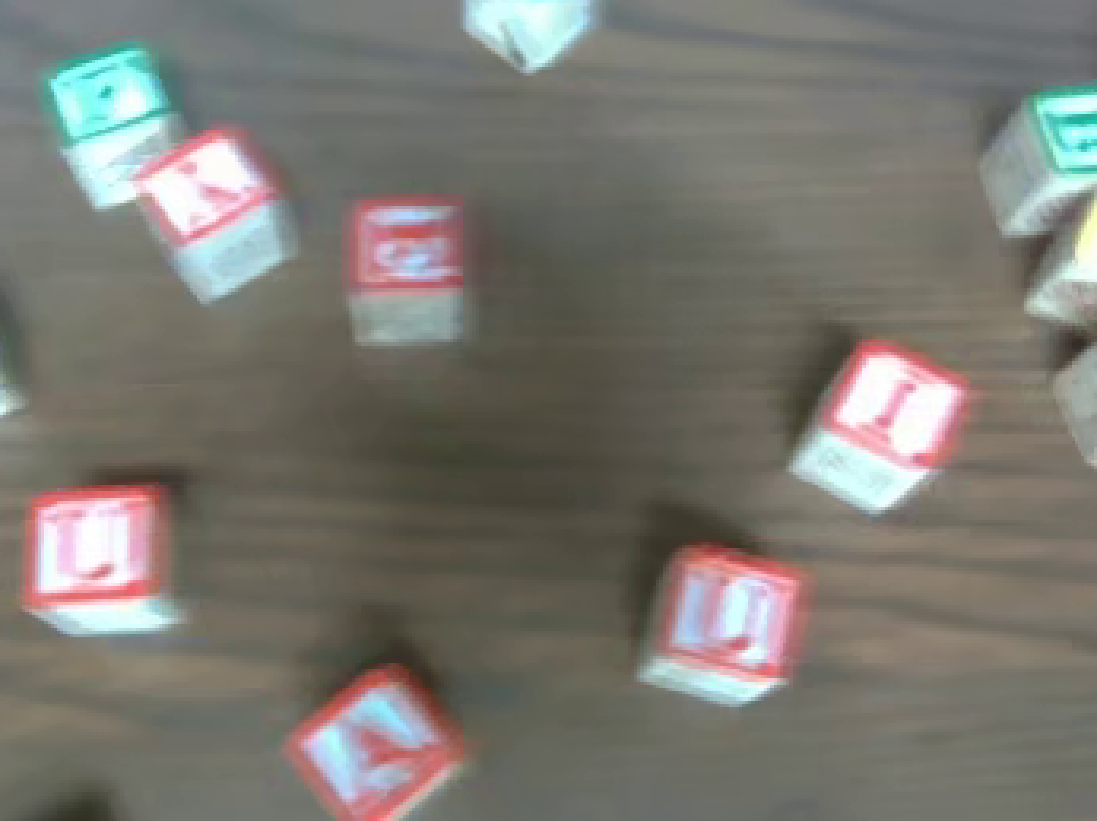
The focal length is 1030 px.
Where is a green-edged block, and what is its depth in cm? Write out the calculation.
Location: (106, 93)
Edges: (49, 110), (157, 74)
Apparent size = √((157 - 49)² + (110 - 74)²) = 114 px
Real size ≈ 3.3 cm
Depth = focal length · real size / apparent size = 1030 · 3.3 / 114 = 29.8 cm
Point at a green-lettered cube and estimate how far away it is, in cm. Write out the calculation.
Location: (1073, 141)
Edges: (1032, 96), (1081, 195)
Apparent size = √((1081 - 1032)² + (195 - 96)²) = 110 px
Real size ≈ 3.3 cm
Depth = focal length · real size / apparent size = 1030 · 3.3 / 110 = 30.9 cm
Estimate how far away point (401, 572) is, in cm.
28.8
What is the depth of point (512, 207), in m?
0.323
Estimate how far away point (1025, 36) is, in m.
0.345
